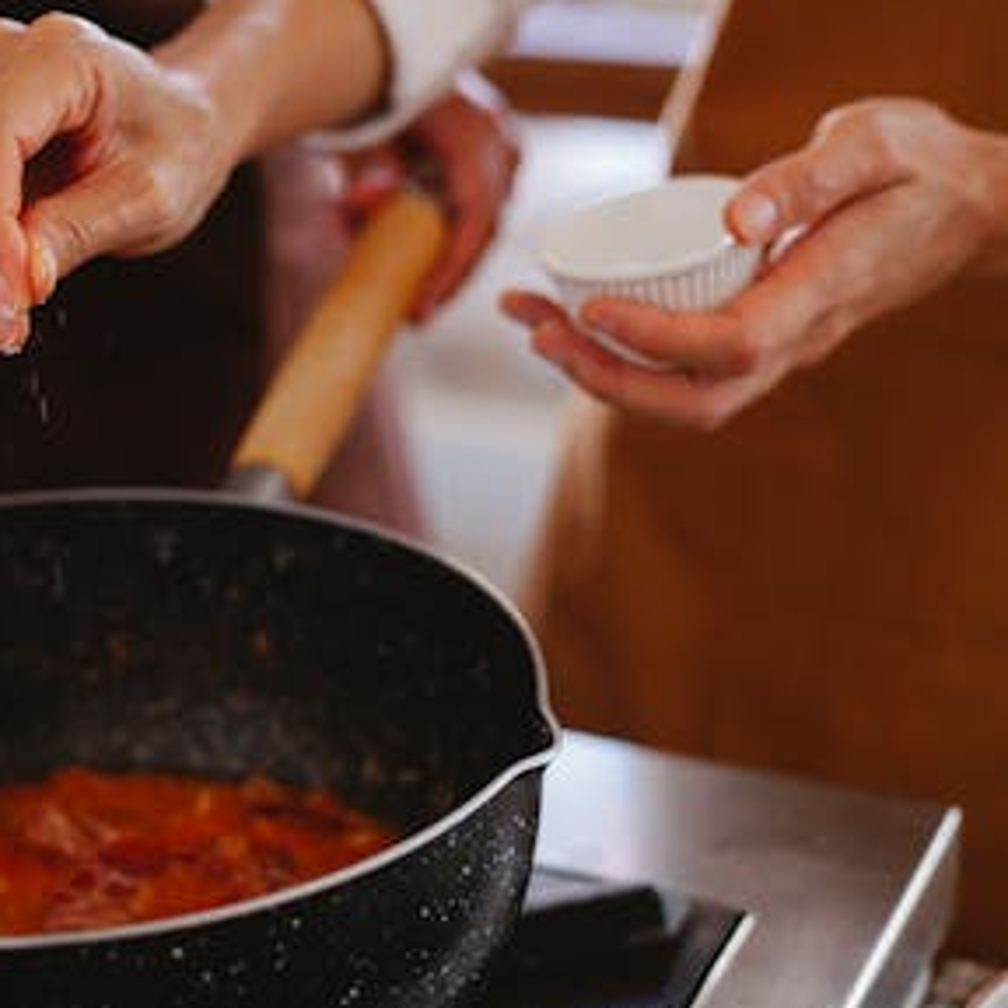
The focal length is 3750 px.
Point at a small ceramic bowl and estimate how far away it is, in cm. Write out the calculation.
Location: (652, 250)
Edges: (540, 260), (761, 250)
Size in pixels = √((761 - 540)² + (260 - 250)²) = 221 px
Actual size ≈ 6.5 cm
Distance from the camera = focal length · actual size / size in pixels = 3750 · 6.5 / 221 = 110.3 cm
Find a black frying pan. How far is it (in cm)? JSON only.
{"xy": [162, 694], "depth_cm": 116.0}
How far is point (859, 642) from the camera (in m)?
1.284
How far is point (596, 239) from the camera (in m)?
1.119
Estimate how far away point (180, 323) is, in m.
1.376
